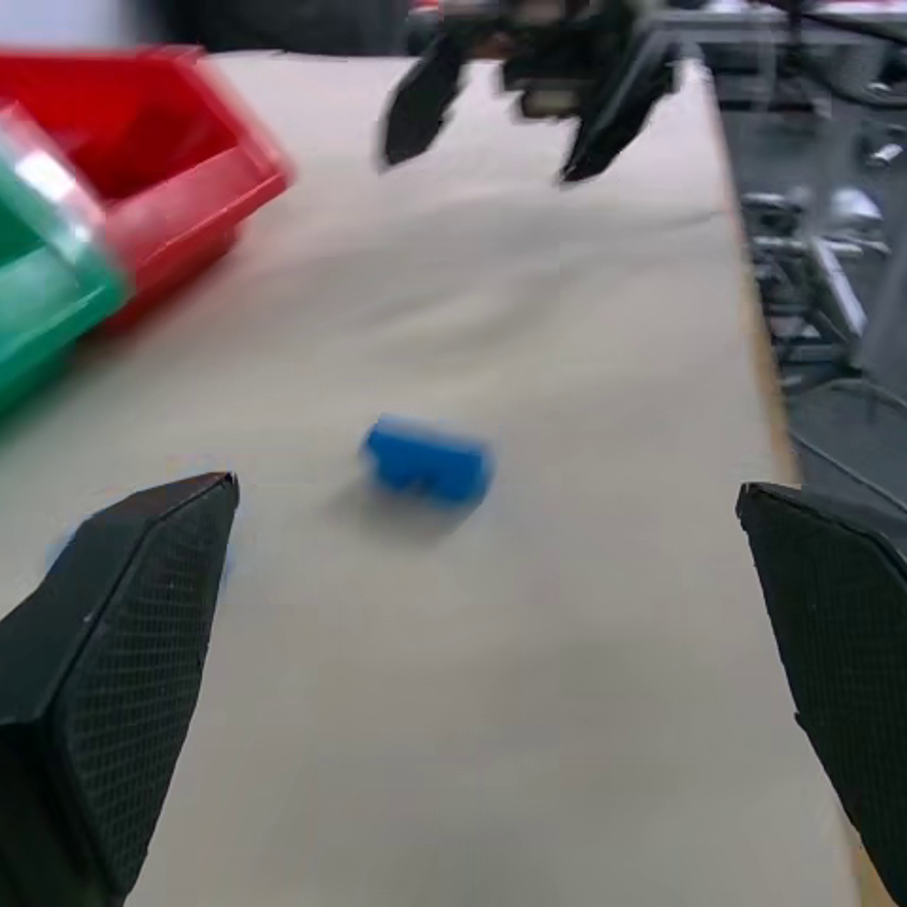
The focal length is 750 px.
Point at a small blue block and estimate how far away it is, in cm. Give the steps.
Location: (444, 467)
Endpoints: (366, 447), (490, 478)
Apparent size = √((490 - 366)² + (478 - 447)²) = 128 px
Real size ≈ 3.6 cm
Distance = focal length × real size / apparent size = 750 × 3.6 / 128 = 21.1 cm
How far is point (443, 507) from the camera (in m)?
0.196
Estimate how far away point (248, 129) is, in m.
0.327
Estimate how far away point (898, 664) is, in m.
0.067
